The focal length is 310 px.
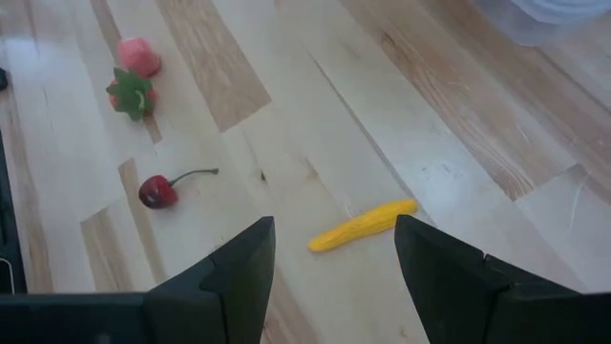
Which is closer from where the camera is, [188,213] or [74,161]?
[188,213]

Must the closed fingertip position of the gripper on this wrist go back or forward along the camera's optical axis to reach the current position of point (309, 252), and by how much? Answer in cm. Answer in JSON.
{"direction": "forward", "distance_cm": 8.6}

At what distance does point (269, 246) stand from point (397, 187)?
0.408 feet

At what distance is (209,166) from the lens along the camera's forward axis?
229 millimetres

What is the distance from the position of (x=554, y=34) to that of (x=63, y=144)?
1.266 ft

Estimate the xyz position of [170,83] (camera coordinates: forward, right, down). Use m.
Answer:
(0.261, -0.116, -0.077)

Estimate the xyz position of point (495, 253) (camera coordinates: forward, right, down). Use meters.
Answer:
(0.173, 0.105, 0.045)

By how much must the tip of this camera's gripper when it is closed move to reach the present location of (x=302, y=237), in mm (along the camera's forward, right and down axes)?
(89, -14, 22)

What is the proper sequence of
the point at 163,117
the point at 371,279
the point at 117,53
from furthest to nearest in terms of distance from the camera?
the point at 117,53
the point at 163,117
the point at 371,279

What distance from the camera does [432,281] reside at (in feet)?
0.26

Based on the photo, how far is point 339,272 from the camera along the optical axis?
18.7 cm

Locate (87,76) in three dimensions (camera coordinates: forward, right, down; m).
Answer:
(0.286, -0.205, -0.091)

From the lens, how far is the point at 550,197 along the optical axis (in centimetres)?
17.5

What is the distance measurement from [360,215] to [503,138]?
101 millimetres

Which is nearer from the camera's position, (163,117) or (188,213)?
(188,213)

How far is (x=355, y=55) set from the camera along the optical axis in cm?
23.0

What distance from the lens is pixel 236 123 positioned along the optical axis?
9.25 inches

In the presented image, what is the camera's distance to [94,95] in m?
0.28

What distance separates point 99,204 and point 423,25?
28.1 centimetres

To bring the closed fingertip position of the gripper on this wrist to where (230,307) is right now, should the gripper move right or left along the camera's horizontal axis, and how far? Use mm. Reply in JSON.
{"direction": "left", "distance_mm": 26}

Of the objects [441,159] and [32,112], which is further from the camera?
[32,112]

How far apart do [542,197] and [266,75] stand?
0.20 meters

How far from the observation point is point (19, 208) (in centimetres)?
25.6

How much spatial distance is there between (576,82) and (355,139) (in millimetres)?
139

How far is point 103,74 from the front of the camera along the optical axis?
0.28 metres

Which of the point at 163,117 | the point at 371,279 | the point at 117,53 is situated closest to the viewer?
the point at 371,279

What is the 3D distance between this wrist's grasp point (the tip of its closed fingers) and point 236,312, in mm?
52
